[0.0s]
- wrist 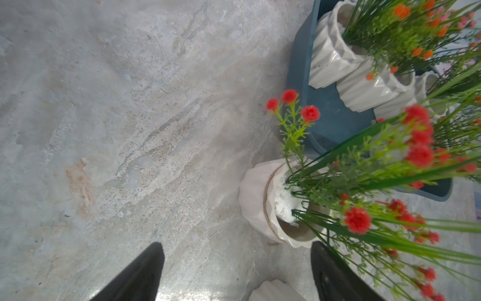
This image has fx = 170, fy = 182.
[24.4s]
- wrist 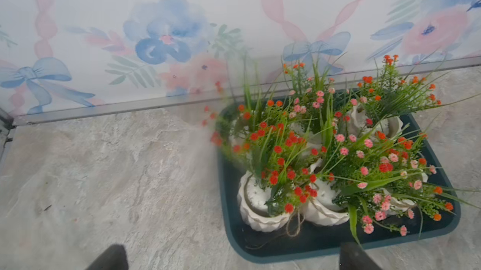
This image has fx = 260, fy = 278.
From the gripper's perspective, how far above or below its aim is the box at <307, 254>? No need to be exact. Down: 23 cm.
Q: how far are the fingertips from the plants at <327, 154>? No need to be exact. About 28 cm.
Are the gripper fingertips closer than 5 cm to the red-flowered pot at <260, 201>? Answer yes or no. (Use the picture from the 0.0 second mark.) No.
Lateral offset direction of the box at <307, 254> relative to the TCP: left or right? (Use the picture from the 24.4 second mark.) Right.
